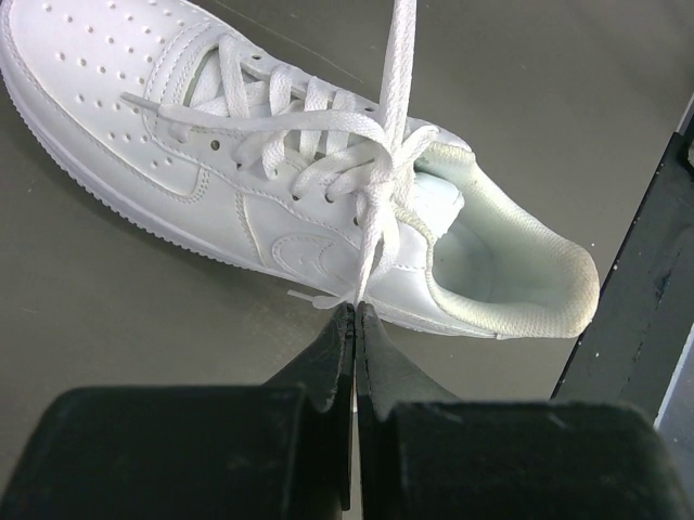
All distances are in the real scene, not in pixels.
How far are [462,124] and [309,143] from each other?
0.570 ft

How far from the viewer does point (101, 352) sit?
0.216m

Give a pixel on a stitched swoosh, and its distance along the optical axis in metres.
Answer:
[305,251], 0.185 metres

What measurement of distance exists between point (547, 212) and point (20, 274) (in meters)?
0.342

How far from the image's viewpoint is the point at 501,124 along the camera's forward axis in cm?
31.4

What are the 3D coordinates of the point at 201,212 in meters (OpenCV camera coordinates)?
(-0.068, -0.021, 0.189)

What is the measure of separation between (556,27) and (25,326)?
1.345 feet

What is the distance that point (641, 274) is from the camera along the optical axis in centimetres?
37.3

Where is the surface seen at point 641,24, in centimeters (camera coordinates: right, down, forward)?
(25.6, -21.0, 37.2)

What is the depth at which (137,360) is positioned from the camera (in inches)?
8.74

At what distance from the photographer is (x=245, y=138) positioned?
16.6 cm

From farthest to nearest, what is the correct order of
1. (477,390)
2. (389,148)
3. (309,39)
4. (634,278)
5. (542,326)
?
1. (634,278)
2. (477,390)
3. (309,39)
4. (542,326)
5. (389,148)

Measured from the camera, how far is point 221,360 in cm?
23.9

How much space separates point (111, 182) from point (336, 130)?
0.109 meters

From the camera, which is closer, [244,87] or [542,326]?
[244,87]

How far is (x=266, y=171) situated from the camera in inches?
6.31

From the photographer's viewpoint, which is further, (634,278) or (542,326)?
(634,278)

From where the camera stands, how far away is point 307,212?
0.170 m
